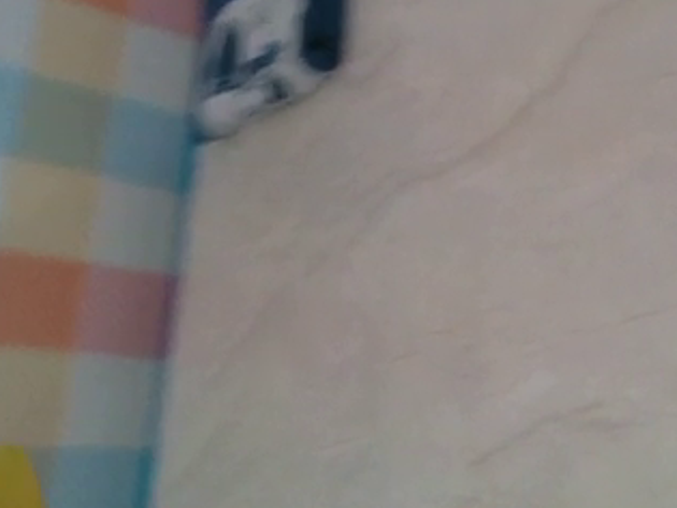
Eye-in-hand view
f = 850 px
[request] How far does point 549,18 lie from the point of view of this shot?
[1] 501 mm [2] 353 mm
[reply] 1
[request] Measure how far point 587,392 and point 168,121 are from each other.
[1] 1312 mm [2] 298 mm [3] 626 mm
[reply] 3
[request] Report the point-to-point distance between point 566,313 and point 130,485.
[1] 568 mm [2] 319 mm
[reply] 1
[request] How far does point 61,5 sit from point 581,407?
[1] 147 mm [2] 246 mm [3] 411 mm [4] 686 mm
[reply] 4
[request] Which one is farther, camera-wise: point 566,313 or point 61,5?
[1] point 566,313 [2] point 61,5
[reply] 2
[request] Tell me how far into the scene point 130,485 sits, measured from the camera.
[1] 884 mm [2] 456 mm
[reply] 1
